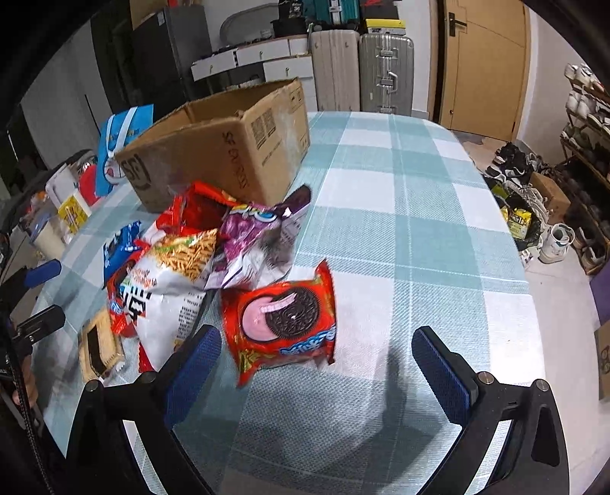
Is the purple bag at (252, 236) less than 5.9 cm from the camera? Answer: no
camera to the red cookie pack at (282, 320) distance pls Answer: 11.8 cm
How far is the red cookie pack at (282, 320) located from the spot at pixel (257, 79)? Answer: 202.7 cm
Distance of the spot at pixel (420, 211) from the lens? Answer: 19.8 cm
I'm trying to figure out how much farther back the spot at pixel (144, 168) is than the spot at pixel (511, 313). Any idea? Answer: 5.6 cm
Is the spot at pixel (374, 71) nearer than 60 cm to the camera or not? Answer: no
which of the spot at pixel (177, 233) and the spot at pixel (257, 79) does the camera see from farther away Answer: the spot at pixel (257, 79)
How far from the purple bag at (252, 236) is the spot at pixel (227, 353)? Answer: 7.6 cm
